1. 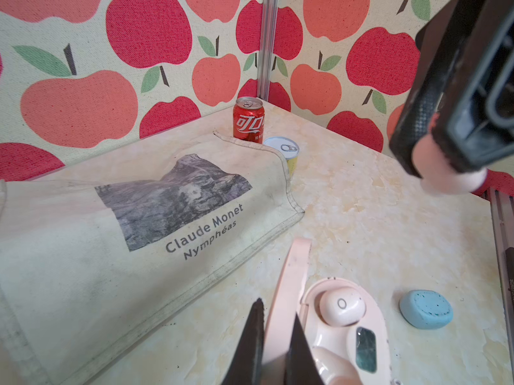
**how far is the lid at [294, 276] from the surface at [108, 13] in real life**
Just about 55.4 cm.

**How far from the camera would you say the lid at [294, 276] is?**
Close to 8.9 cm.

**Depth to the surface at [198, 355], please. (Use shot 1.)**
Somewhere near 23.8 cm.

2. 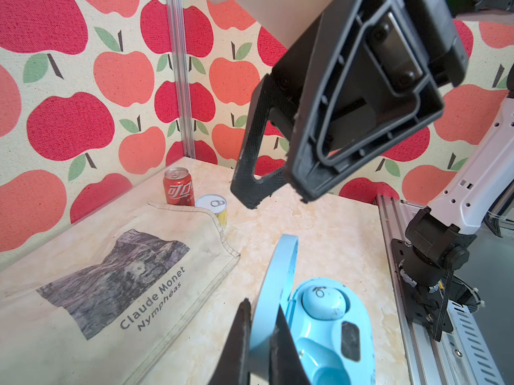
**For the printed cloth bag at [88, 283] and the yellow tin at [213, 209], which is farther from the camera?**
My answer is the yellow tin.

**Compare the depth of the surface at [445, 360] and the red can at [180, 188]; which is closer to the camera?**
Closer: the surface at [445, 360]

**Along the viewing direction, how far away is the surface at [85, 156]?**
The depth is 55.0 cm.

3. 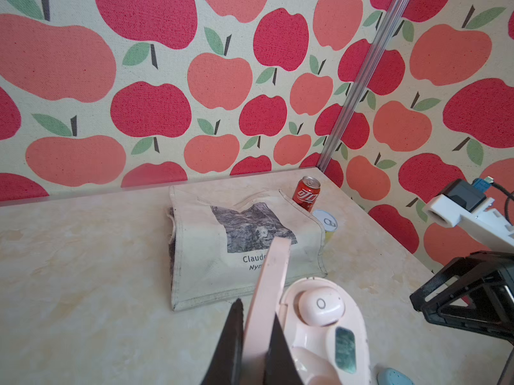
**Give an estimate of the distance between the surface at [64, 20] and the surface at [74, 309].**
It comes to 47.2 cm.

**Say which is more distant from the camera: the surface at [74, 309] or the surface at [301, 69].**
It's the surface at [301, 69].

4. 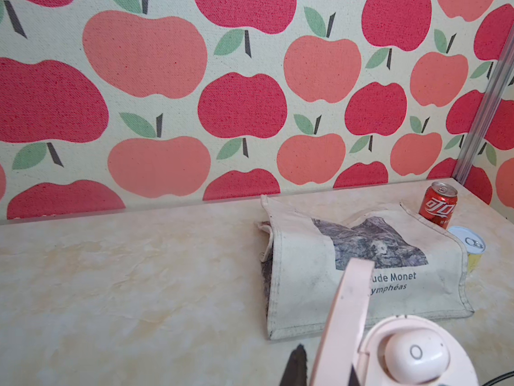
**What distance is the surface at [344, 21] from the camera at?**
It's about 61.7 cm away.

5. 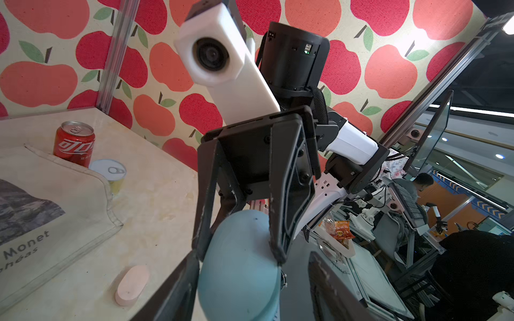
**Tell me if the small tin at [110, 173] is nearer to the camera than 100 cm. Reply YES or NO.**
YES

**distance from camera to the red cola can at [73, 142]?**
I'd estimate 39.6 cm.

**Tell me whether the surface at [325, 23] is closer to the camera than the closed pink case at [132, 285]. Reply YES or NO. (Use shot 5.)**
NO

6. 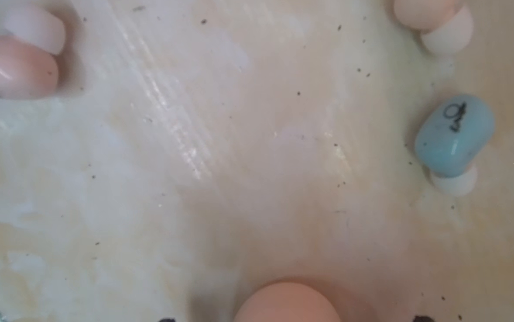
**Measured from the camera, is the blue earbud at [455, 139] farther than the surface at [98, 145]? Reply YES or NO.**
NO

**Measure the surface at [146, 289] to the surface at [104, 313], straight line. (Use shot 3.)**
My estimate is 6.8 cm.

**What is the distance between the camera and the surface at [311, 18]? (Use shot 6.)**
8.2 cm, roughly.

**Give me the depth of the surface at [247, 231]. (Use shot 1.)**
Its depth is about 32.5 cm.

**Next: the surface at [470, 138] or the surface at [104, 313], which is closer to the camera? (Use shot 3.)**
The surface at [104, 313], it seems.

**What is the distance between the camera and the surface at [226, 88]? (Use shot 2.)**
74.3 cm or so.

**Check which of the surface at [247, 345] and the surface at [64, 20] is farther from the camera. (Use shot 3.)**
Looks like the surface at [64, 20].

